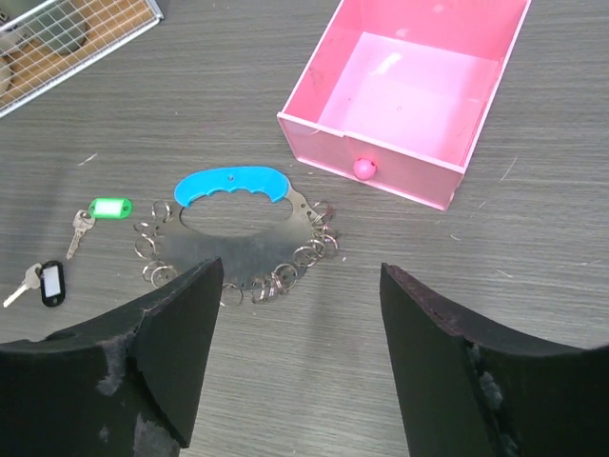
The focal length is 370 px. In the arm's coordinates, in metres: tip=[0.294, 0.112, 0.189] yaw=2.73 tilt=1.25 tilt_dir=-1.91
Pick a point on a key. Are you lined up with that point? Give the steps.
Key: at (32, 275)
Where the gripper would land if lowered vertically: (345, 324)
Error right in the image ≈ -0.315 m
Error up in the image ≈ 0.050 m
Image right, in the arm's axes = (cos(yaw), sin(yaw)) = (cos(2.73), sin(2.73)) = (-0.916, 0.400)
Image up, in the arm's axes = (-sin(yaw), cos(yaw)) = (-0.400, -0.916)
Move = error right · image right + error up · image up = -0.315 · (-0.916, 0.400) + 0.050 · (-0.400, -0.916) = (0.269, -0.172) m
Target = tip + move = (0.294, 0.112) + (0.269, -0.172) = (0.563, -0.060) m
Length of the move = √(0.269² + (-0.172)²) = 0.319 m
Lined up (within 0.02 m)? 0.319 ≥ 0.02, so no
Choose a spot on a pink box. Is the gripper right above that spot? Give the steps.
Pink box: at (385, 109)
Where the gripper would land if lowered vertically: (345, 324)
Error right in the image ≈ 0.046 m
Error up in the image ≈ 0.201 m
Image right, in the arm's axes = (cos(yaw), sin(yaw)) = (cos(2.73), sin(2.73)) = (-0.916, 0.400)
Image up, in the arm's axes = (-sin(yaw), cos(yaw)) = (-0.400, -0.916)
Move = error right · image right + error up · image up = 0.046 · (-0.916, 0.400) + 0.201 · (-0.400, -0.916) = (-0.123, -0.166) m
Target = tip + move = (0.294, 0.112) + (-0.123, -0.166) = (0.171, -0.054) m
Length of the move = √((-0.123)² + (-0.166)²) = 0.207 m
Lined up (within 0.02 m)? 0.207 ≥ 0.02, so no
